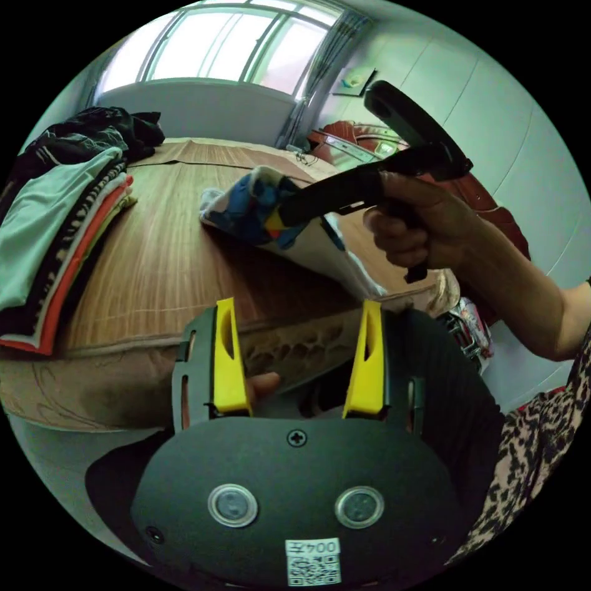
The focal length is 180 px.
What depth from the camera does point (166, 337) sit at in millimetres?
183

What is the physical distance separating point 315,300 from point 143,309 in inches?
11.09

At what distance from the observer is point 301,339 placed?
0.288 m

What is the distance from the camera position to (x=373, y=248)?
61.3 cm

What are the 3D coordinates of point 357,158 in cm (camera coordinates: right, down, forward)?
(54.5, -121.4, 122.4)

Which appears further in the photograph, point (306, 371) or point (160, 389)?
point (306, 371)

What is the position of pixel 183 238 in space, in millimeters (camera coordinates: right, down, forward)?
(-225, -116, 304)

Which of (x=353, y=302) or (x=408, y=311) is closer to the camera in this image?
(x=353, y=302)

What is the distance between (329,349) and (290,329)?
0.357ft

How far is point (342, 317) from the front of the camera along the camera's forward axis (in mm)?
336

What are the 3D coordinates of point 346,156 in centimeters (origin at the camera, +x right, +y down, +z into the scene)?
(47.1, -128.9, 130.5)

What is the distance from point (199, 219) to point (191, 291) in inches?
8.57

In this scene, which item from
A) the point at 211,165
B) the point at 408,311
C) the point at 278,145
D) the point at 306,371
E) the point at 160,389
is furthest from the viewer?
the point at 278,145

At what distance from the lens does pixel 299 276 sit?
1.155 feet

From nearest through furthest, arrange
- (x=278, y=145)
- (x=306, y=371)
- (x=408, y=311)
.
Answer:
1. (x=306, y=371)
2. (x=408, y=311)
3. (x=278, y=145)

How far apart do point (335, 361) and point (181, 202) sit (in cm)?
56.9

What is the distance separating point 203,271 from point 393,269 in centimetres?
57.0

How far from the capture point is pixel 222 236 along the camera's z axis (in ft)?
1.141

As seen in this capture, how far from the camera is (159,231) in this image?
289mm

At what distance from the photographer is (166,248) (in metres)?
0.272

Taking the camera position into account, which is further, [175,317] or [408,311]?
[408,311]

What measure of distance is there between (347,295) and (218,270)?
26.2 centimetres

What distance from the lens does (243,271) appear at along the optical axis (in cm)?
30.7
